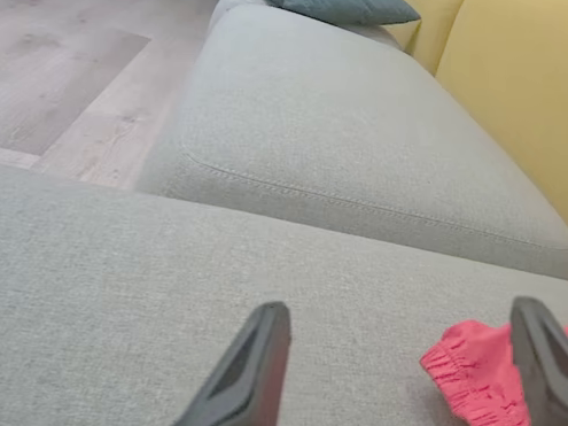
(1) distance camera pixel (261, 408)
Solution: Around 8.3 cm.
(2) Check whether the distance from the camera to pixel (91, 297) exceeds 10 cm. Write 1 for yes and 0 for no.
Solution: 1
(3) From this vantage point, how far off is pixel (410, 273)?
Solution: It's about 41.9 cm away.
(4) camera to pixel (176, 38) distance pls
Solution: I'd estimate 246.9 cm.
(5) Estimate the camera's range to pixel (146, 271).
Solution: Maybe 34.6 cm.
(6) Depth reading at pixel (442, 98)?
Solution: Looks like 119.3 cm.
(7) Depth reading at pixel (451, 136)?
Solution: Somewhere near 88.2 cm.
